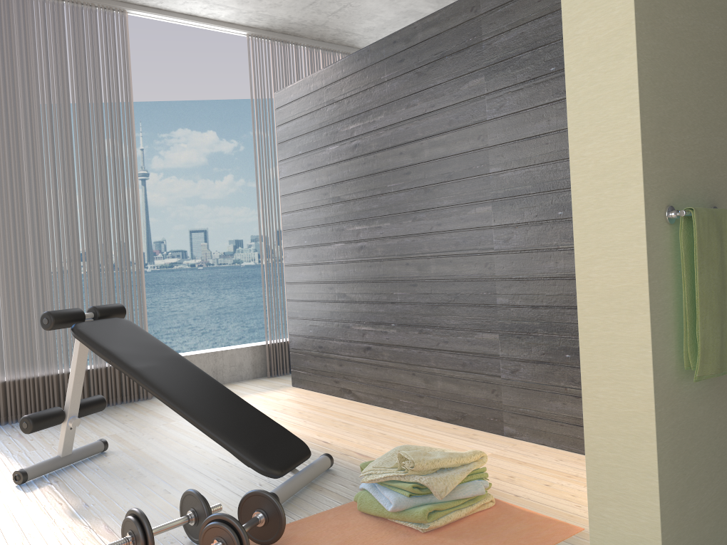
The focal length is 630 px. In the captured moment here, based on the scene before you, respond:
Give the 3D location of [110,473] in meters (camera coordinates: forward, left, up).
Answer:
(2.83, 1.13, -0.90)

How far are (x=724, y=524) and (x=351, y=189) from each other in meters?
2.71

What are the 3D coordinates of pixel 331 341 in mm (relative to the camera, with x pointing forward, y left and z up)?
(4177, 210, -457)

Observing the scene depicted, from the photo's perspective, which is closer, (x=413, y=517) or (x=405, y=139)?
(x=413, y=517)

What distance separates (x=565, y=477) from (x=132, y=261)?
321 cm

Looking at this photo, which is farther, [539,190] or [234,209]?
[234,209]

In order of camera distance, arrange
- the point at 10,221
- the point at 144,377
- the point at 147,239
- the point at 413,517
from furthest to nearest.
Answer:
the point at 147,239, the point at 10,221, the point at 144,377, the point at 413,517

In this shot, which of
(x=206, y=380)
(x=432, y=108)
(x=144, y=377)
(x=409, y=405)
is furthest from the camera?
(x=409, y=405)

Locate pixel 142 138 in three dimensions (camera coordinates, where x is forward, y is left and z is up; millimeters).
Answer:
(32597, 11407, 6907)

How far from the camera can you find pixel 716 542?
5.56 feet

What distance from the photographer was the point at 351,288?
13.0ft

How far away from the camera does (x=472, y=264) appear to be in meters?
3.14

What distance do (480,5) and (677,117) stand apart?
1.66m

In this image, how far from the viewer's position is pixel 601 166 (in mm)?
1592

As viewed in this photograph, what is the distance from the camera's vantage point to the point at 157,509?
2.37 meters

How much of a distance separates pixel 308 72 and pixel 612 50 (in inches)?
161

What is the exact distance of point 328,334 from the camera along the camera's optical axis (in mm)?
4203

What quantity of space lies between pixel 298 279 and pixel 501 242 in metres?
1.86

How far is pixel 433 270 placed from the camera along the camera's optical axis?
133 inches

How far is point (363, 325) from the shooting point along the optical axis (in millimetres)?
3886

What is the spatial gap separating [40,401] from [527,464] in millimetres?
3120

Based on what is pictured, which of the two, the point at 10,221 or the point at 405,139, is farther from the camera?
the point at 10,221

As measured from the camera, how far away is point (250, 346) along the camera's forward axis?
5.02 meters
